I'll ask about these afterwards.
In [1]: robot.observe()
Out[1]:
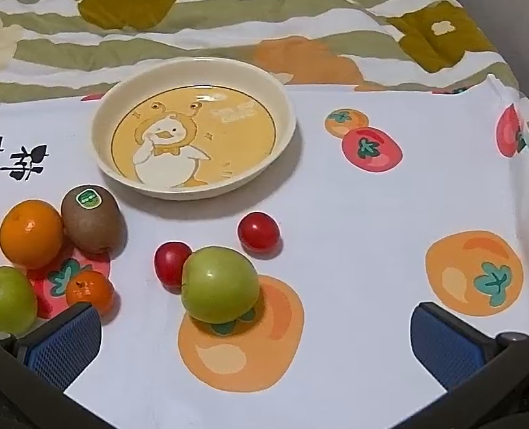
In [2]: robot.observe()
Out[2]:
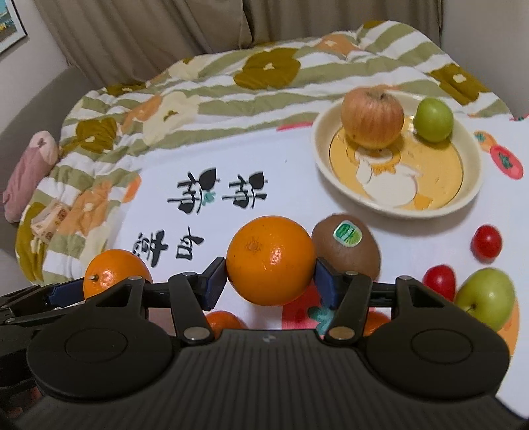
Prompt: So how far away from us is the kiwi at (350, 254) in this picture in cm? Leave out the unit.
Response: 17.1

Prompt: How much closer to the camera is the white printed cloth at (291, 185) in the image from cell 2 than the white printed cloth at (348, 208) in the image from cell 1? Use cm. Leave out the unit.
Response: 15.4

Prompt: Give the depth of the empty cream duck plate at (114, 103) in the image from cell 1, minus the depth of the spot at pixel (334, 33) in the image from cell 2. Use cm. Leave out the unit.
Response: -48.5

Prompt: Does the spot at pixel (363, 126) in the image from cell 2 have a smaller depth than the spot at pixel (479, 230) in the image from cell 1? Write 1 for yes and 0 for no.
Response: 1

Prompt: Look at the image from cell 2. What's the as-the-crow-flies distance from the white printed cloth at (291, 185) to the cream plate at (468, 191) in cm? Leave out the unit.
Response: 18.9

